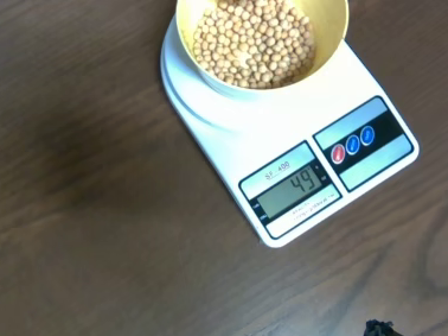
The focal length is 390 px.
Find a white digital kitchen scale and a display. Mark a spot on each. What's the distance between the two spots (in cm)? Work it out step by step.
White digital kitchen scale: at (304, 149), depth: about 31.2 cm
Display: at (301, 183), depth: about 31.1 cm
Gap in the image plane: about 2.8 cm
Depth gap = 31.2 - 31.1 = 0.1 cm
Straight-line distance = sqrt(gap in the image plane^2 + depth gap^2) = sqrt(2.8^2 + 0.1^2) = 2.8 cm
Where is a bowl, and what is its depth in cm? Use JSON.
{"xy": [322, 24], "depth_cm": 29.0}
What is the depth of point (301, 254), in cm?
31.9
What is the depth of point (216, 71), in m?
0.293
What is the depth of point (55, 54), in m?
0.362
